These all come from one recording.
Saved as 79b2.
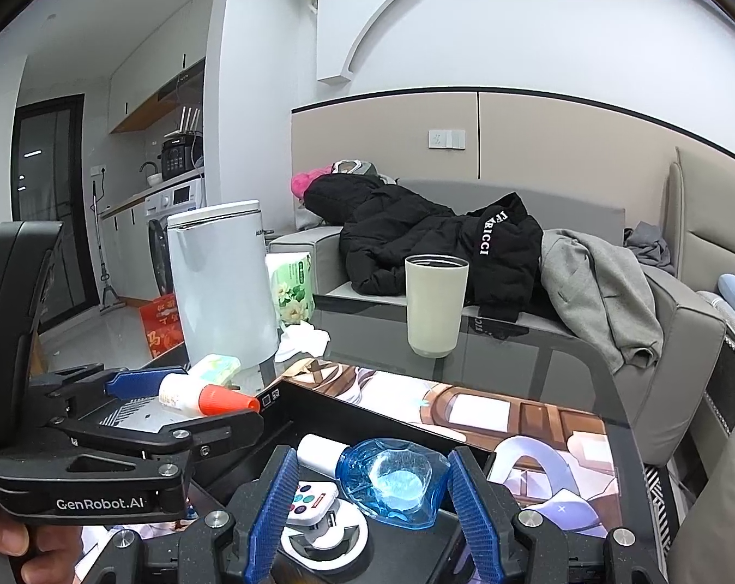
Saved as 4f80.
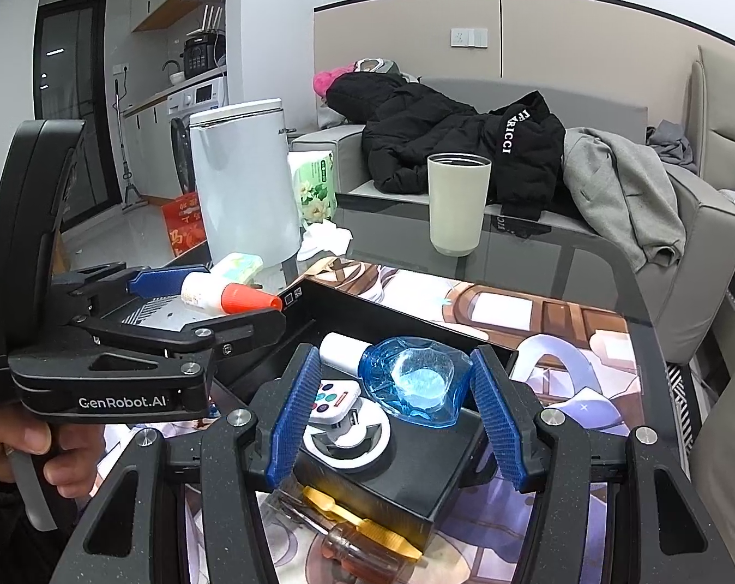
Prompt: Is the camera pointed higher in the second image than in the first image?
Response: no

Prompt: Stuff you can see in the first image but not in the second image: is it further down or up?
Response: up

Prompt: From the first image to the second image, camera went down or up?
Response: down

